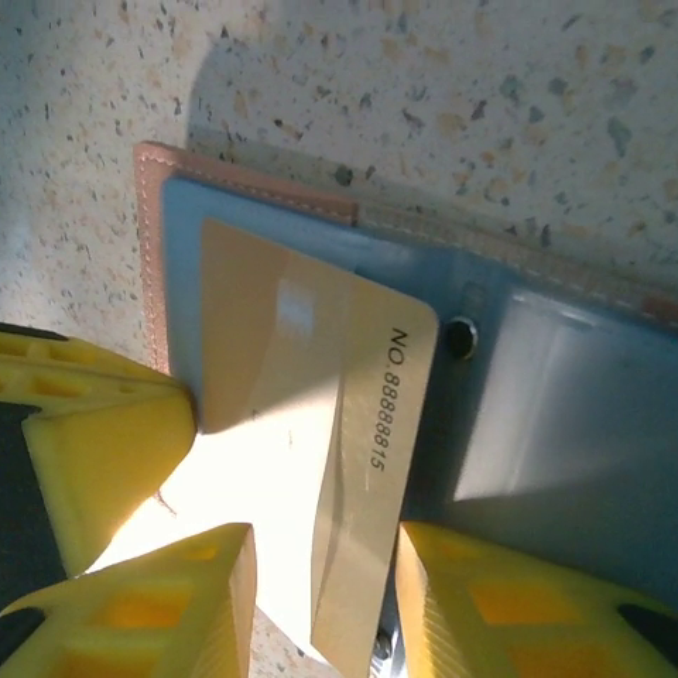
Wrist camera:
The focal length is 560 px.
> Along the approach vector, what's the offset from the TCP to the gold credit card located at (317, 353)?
1.6 cm
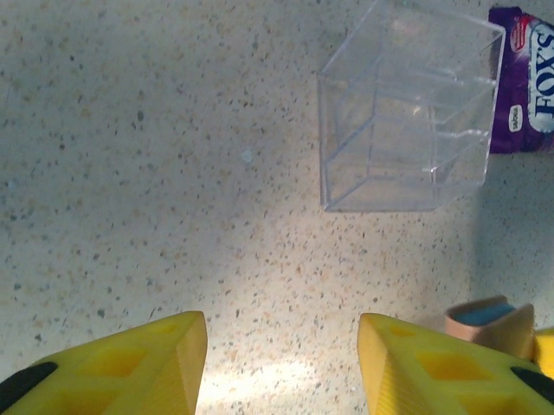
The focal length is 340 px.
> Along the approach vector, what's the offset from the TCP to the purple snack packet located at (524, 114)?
23.7 cm
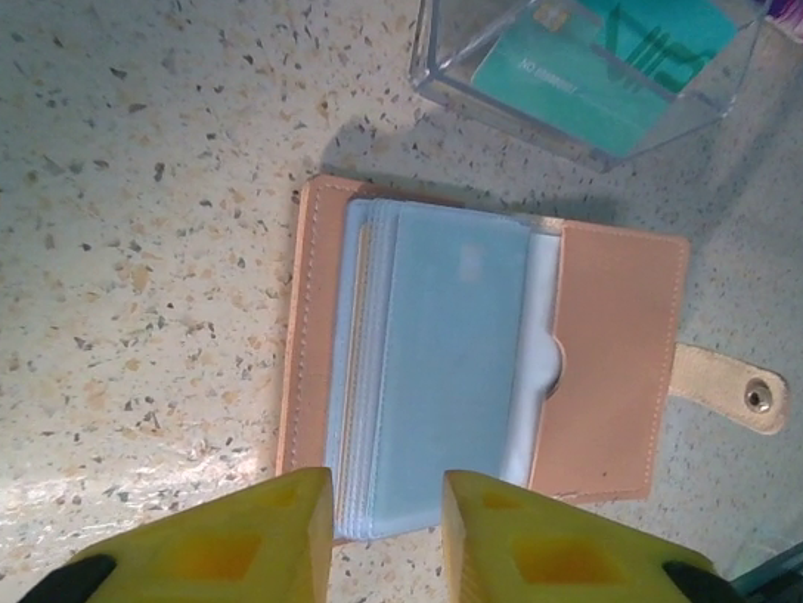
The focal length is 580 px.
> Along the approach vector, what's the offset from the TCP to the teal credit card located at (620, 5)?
12.0 cm
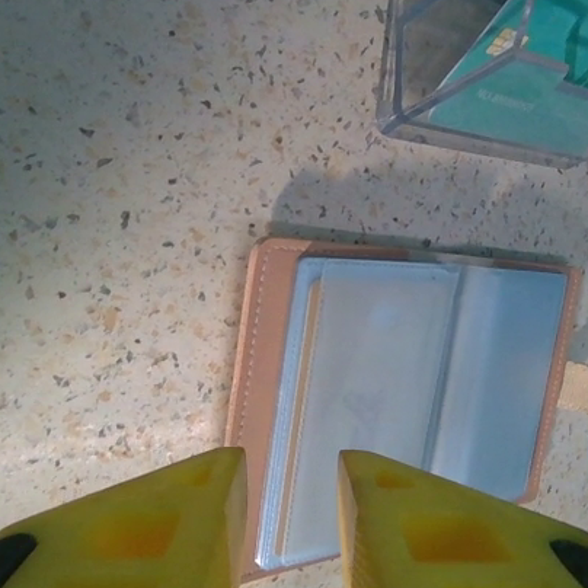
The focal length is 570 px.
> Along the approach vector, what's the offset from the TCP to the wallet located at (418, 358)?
8.4 cm
